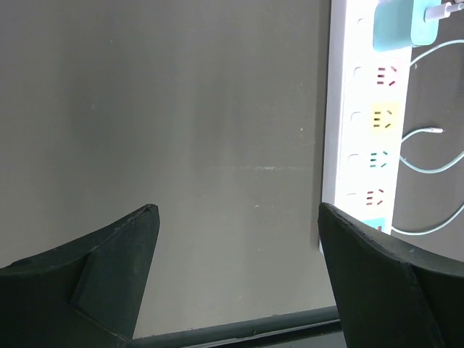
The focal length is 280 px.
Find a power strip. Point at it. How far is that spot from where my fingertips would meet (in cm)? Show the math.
Where the fingertips would meet: at (237, 211), depth ≈ 14.9 cm
Power strip: at (367, 79), depth ≈ 26.9 cm
Forward = object depth - fingertip depth = 26.9 - 14.9 = 12.0 cm
Right of the fingertips ≈ 12.6 cm
Down from the fingertips ≈ -11.0 cm
Distance = √(forward² + right² + down²) = √(12.0² + 12.6² + (-11.0)²) = 20.6 cm
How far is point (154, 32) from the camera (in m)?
0.24
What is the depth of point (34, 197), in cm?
24.0
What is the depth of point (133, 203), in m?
0.26
